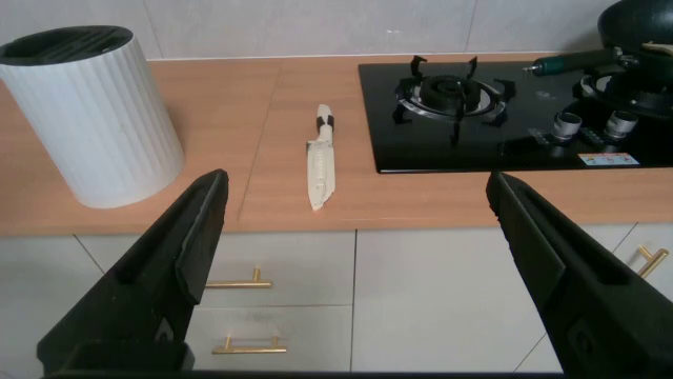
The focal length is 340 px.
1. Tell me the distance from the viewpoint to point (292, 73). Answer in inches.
32.0 inches
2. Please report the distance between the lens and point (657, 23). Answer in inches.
28.8 inches
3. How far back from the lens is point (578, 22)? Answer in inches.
33.9 inches
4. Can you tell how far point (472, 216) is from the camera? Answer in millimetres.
465 millimetres
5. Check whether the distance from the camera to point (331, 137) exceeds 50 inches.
no
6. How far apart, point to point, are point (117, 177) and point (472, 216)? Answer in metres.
0.468 metres
